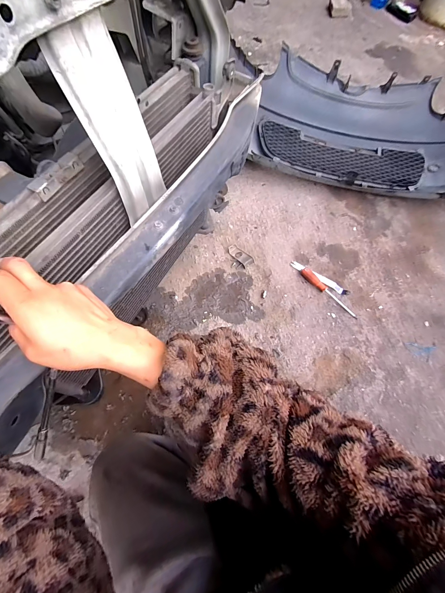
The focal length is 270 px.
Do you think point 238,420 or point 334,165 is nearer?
point 238,420

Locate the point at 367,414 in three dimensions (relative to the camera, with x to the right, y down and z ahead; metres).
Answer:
(0.439, 0.356, 0.814)

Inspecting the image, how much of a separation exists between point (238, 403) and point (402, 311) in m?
0.954

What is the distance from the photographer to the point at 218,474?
0.842 ft

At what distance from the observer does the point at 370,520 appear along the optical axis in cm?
20.6

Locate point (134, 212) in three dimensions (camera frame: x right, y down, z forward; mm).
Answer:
(-127, -121, 388)

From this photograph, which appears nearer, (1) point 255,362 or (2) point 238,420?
(2) point 238,420

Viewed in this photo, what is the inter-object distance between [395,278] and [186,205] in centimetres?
95.7

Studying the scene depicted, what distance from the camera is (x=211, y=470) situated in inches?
9.85

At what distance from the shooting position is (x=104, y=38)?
266 millimetres

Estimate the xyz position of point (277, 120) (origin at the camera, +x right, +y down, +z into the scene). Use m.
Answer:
(0.262, -0.832, 1.275)

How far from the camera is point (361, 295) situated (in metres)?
1.010

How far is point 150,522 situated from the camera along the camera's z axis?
43.8 cm

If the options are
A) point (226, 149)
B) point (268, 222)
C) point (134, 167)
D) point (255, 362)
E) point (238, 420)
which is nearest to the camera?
point (238, 420)

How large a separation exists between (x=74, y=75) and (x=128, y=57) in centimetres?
47.0

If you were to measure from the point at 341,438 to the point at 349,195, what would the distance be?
1241 millimetres

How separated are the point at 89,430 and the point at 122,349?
0.657 metres

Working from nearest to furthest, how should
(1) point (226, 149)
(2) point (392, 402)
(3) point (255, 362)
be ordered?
(3) point (255, 362)
(1) point (226, 149)
(2) point (392, 402)

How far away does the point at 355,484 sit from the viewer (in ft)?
0.710

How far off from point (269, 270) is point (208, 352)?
0.791m

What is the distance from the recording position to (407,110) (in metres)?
1.253

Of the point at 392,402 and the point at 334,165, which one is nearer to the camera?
the point at 392,402

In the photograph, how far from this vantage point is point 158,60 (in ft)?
2.025
